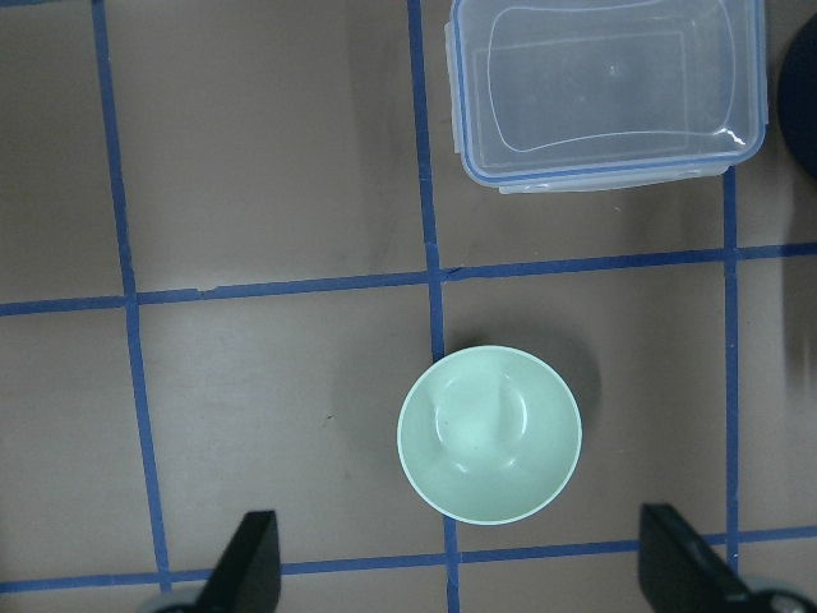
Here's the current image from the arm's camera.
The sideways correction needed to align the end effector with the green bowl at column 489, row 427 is 5.1 cm to the right.
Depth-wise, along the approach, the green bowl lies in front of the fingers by 31.7 cm.
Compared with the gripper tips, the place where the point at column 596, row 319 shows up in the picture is higher.
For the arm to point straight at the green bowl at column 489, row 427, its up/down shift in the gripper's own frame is 7.0 cm down.
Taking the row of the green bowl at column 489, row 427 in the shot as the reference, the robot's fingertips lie below it.
